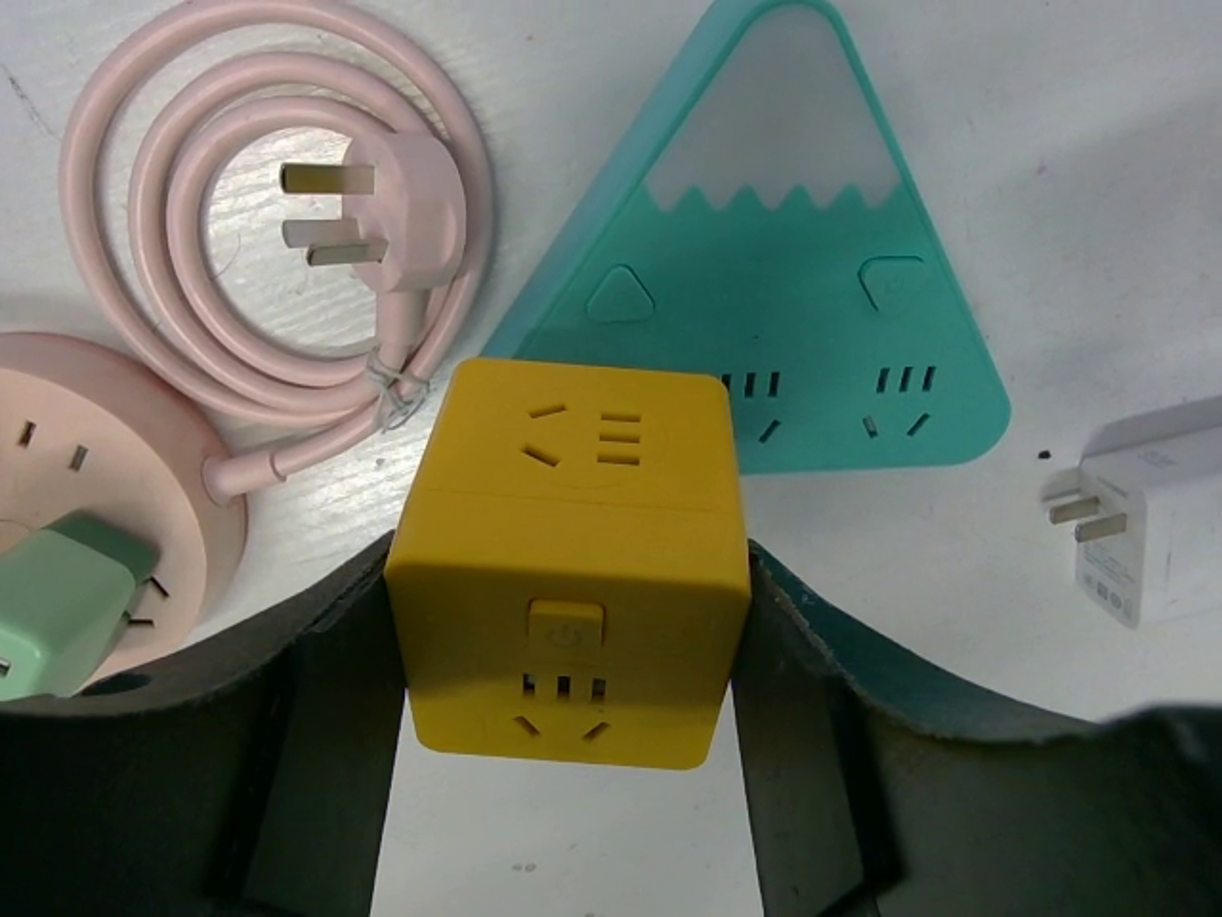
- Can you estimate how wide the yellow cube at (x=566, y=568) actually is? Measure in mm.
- 56 millimetres
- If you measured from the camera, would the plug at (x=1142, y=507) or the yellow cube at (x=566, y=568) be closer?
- the yellow cube
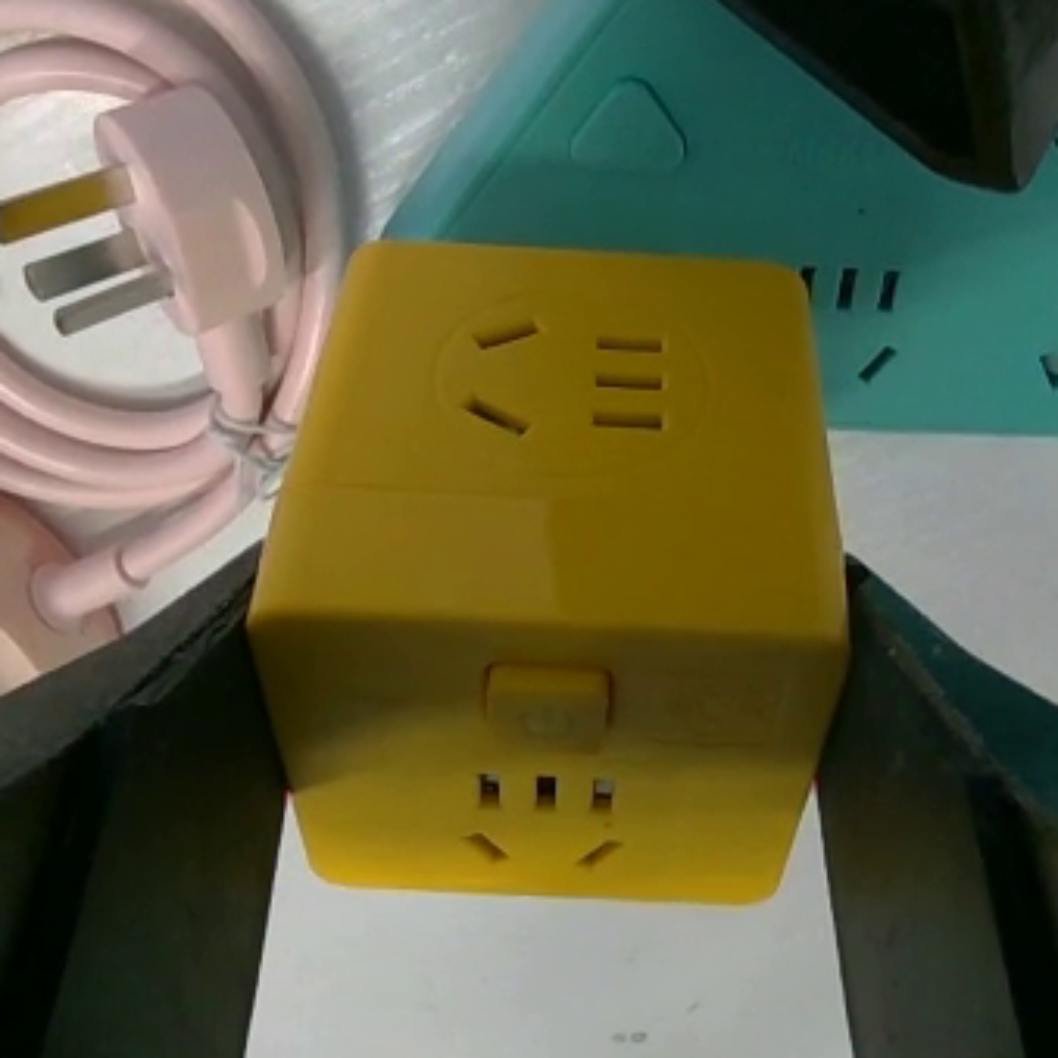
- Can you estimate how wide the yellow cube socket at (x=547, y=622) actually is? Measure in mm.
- 57 millimetres
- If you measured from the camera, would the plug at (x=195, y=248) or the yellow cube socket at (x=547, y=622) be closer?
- the yellow cube socket
